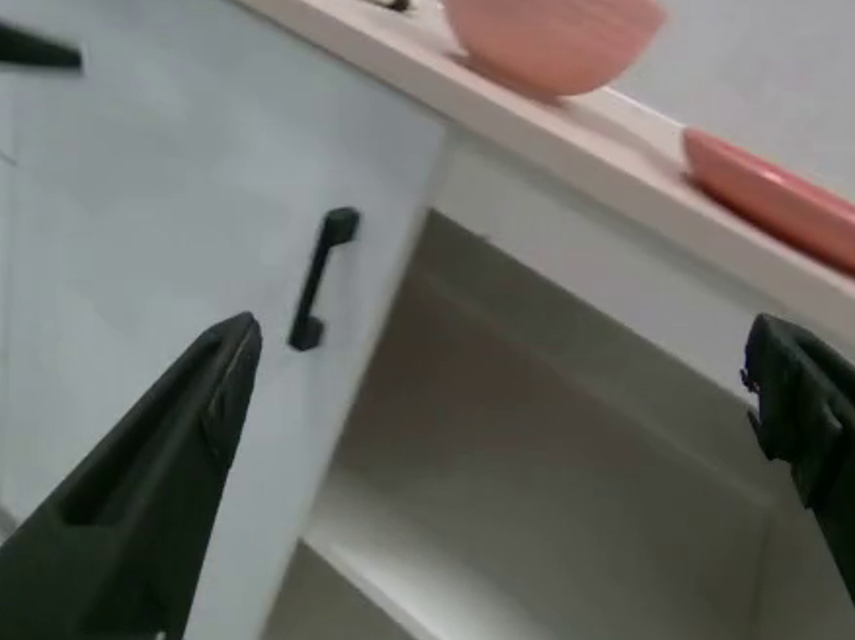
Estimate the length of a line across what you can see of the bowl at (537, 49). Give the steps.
Actual size ≈ 10.1 cm
Edge pixels: (465, 49), (645, 49)
Size in the image = 645 - 465 = 180 px
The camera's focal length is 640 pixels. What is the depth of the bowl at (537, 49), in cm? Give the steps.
Distance from the camera = focal length × actual size / size in the image = 640 × 10.1 / 180 = 35.9 cm
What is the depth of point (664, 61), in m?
0.79
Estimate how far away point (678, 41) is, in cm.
77.9
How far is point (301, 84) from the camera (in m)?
0.37
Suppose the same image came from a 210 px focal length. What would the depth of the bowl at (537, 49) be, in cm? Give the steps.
Distance from the camera = focal length × actual size / size in the image = 210 × 10.1 / 180 = 11.8 cm
